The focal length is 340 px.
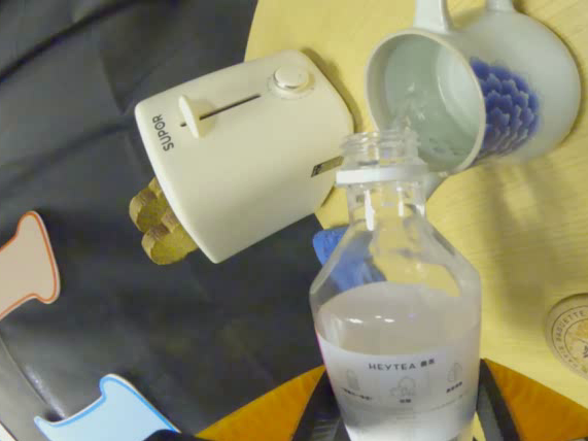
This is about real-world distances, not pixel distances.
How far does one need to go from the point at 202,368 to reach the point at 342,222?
28.8 centimetres

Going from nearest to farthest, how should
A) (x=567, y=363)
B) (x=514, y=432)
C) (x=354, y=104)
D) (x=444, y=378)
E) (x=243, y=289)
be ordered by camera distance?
1. (x=514, y=432)
2. (x=444, y=378)
3. (x=567, y=363)
4. (x=354, y=104)
5. (x=243, y=289)

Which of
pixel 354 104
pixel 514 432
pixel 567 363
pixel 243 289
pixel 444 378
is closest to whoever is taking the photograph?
pixel 514 432

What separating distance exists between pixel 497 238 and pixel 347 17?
237 millimetres

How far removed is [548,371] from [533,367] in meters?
0.016

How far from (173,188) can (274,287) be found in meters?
0.248

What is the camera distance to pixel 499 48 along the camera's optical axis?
9.0 centimetres

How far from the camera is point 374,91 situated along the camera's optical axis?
14.5 cm

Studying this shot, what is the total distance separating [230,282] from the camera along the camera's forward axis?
41.7 cm

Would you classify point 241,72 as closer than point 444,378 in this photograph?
No

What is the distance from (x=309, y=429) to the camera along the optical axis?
8.9 cm

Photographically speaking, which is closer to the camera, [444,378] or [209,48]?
[444,378]

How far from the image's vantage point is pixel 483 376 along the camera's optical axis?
102 mm

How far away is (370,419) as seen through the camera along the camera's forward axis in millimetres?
96

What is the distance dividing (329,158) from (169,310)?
0.292 metres

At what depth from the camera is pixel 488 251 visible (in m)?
0.213

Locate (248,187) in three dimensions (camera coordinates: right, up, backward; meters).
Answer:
(-0.036, 0.029, -0.255)

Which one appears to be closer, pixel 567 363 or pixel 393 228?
pixel 393 228

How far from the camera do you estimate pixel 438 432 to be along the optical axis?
0.291 feet

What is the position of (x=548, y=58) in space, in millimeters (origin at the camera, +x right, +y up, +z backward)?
(99, 82, -91)

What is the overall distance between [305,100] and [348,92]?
46 millimetres

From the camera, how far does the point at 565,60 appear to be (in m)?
0.092

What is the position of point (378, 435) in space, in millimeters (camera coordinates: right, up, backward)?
(24, -91, -96)
